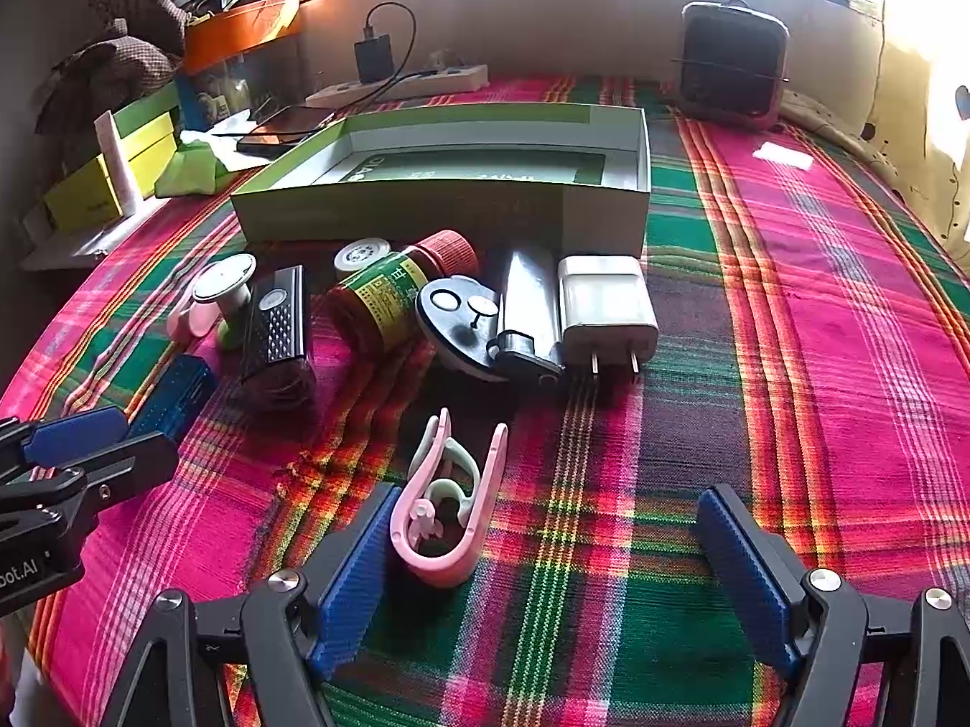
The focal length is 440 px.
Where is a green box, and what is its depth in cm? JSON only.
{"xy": [366, 166], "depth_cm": 29.1}
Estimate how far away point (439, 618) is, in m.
0.099
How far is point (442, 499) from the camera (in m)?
0.113
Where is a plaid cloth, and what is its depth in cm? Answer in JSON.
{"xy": [829, 370], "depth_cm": 15.4}
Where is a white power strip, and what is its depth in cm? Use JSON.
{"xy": [454, 79], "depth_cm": 44.9}
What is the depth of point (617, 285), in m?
0.156
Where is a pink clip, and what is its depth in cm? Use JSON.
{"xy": [414, 513], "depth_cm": 10.3}
